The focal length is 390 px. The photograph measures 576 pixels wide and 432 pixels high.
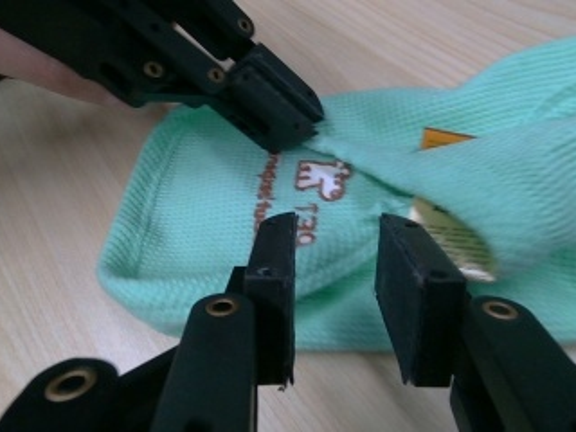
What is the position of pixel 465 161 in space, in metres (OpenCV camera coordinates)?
(0.061, -0.019, 0.132)

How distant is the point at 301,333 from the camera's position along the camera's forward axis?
0.392 feet

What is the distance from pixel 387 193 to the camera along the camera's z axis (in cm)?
15.3

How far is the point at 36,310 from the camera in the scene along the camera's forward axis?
0.16 m

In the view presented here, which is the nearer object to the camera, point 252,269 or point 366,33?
point 252,269

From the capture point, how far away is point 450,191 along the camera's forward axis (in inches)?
4.75

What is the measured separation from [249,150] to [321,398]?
0.359 feet

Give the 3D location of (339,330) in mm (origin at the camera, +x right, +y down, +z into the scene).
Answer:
(15, 34, 115)

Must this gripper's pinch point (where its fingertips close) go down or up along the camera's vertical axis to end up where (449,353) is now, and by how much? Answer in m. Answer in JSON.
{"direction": "down", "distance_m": 0.020}

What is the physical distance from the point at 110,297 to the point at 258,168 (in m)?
0.08

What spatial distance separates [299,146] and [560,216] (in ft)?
0.34

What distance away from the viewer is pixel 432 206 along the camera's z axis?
12.5 centimetres

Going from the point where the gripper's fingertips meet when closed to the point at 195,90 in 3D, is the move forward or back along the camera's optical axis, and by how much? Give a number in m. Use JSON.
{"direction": "forward", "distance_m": 0.032}

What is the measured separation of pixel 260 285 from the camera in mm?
73

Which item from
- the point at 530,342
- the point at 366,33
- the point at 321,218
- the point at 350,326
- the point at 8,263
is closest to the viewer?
the point at 530,342

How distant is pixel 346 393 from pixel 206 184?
105mm

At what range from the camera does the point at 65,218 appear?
18.5cm

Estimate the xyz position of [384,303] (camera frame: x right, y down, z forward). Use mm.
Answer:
(24, 22, 96)

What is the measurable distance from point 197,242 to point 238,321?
10.1 cm

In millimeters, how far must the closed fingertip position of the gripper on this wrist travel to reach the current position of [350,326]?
28

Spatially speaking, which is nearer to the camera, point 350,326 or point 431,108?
point 350,326

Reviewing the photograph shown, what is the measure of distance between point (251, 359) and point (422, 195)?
0.288ft

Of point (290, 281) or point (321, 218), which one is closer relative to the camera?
point (290, 281)

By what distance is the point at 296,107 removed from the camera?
16.5 cm

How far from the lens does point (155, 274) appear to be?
0.16 metres

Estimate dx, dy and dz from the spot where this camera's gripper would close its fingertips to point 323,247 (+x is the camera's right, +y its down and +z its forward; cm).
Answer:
(0.0, 0.4, 1.8)

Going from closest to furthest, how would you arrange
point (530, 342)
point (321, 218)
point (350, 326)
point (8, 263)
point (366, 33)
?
point (530, 342)
point (350, 326)
point (321, 218)
point (8, 263)
point (366, 33)
